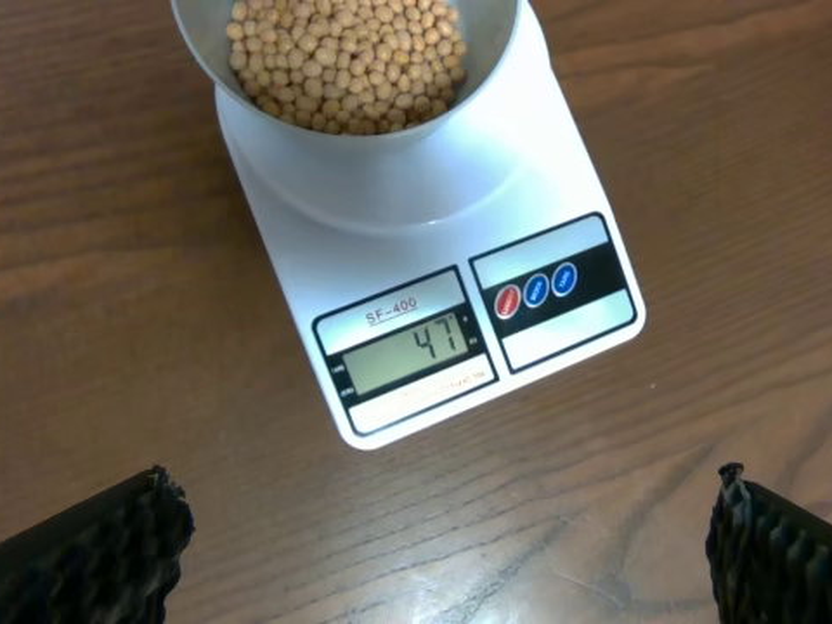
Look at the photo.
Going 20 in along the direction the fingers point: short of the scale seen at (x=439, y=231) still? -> nope
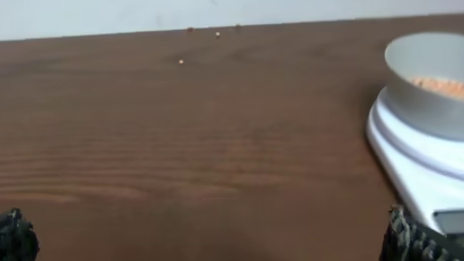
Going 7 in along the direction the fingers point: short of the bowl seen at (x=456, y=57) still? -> yep
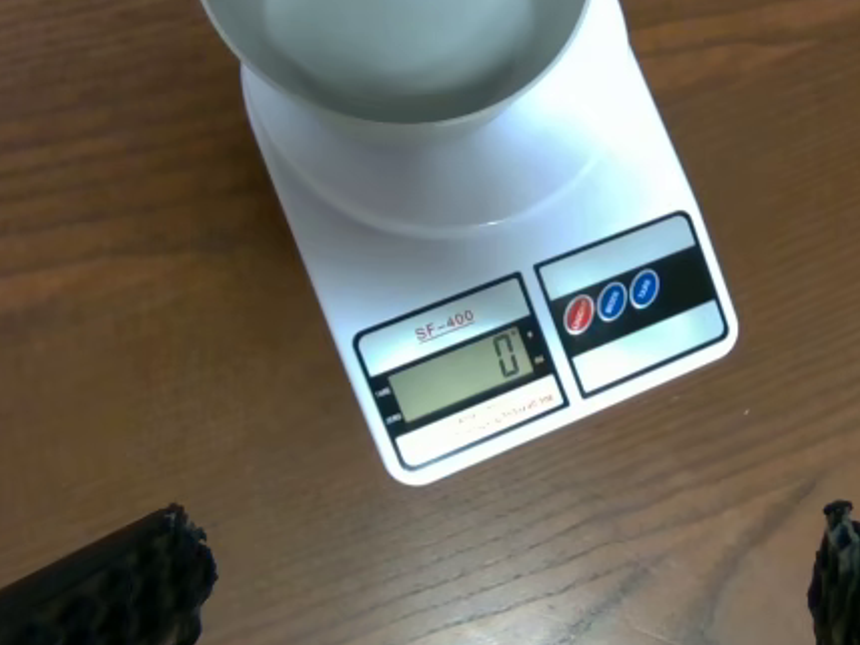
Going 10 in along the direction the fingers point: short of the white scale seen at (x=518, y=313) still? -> nope
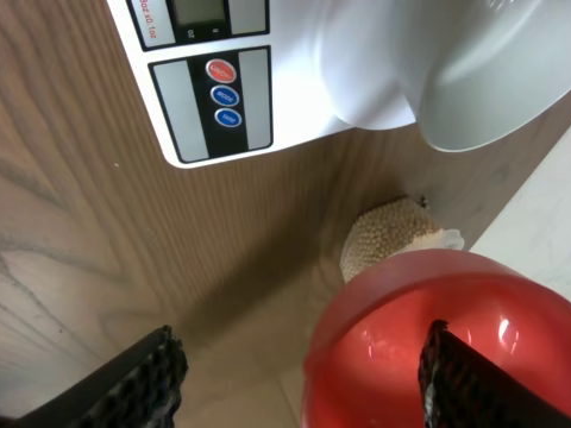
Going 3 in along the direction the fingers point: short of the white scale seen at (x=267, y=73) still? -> yep
